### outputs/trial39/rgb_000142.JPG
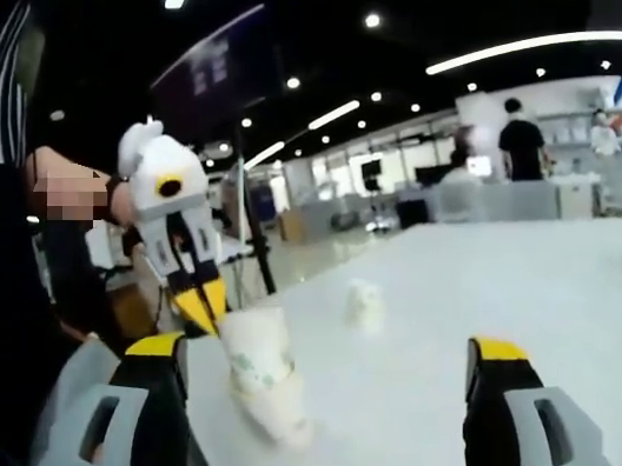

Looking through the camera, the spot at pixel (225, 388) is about 0.321 m away.
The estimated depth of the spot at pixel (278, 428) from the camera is 0.191 m.
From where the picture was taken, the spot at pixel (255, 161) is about 5.430 m away.
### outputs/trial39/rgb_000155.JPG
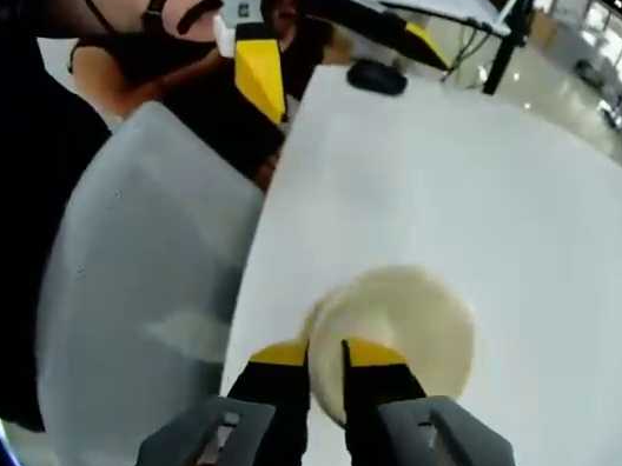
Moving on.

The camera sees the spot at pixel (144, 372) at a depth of 0.175 m.
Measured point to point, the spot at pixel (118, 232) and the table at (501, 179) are 0.429 m apart.
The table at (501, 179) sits 0.263 m from the camera.
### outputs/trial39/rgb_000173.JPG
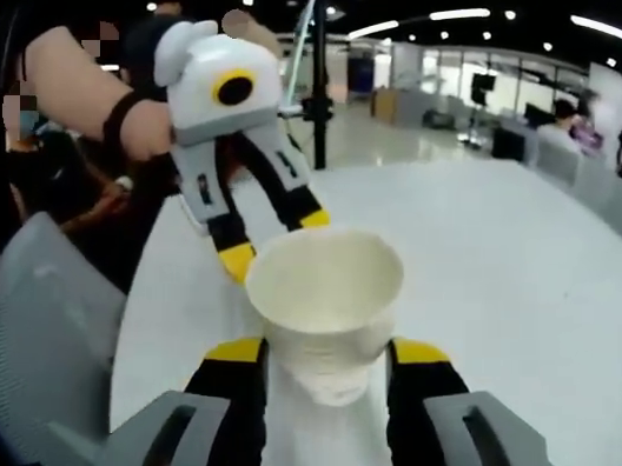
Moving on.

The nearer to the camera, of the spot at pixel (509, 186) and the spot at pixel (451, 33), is the spot at pixel (509, 186).
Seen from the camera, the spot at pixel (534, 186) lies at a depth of 0.562 m.
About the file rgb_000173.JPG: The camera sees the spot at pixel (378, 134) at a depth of 4.023 m.
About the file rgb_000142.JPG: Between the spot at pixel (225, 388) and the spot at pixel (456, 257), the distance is 0.679 m.
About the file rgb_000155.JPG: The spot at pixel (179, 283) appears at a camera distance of 0.208 m.
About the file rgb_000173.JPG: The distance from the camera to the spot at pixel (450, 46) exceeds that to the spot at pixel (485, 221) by 3.200 m.
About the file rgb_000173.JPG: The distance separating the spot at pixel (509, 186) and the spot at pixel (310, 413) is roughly 0.731 m.
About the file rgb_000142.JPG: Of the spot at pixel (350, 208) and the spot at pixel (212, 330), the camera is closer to the spot at pixel (212, 330).
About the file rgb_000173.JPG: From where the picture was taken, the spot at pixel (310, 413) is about 0.166 m away.
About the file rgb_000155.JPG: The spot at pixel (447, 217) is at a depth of 0.251 m.
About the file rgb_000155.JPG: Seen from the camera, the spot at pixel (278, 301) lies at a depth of 0.234 m.
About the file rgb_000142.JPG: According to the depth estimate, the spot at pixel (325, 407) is 0.258 m from the camera.
